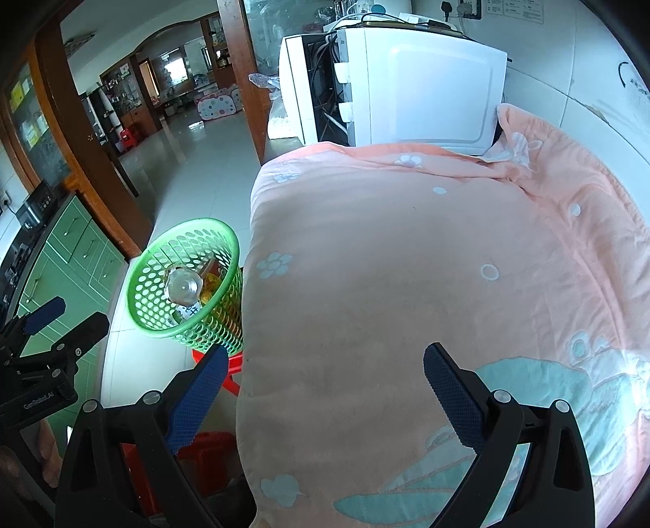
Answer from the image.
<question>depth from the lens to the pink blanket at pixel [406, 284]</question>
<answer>Around 26.1 centimeters</answer>
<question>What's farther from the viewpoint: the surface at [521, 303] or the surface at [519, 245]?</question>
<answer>The surface at [519, 245]</answer>
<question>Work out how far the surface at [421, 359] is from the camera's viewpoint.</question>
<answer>Around 21.3 centimeters</answer>
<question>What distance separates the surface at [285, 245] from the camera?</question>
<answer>Around 31.1 centimeters</answer>
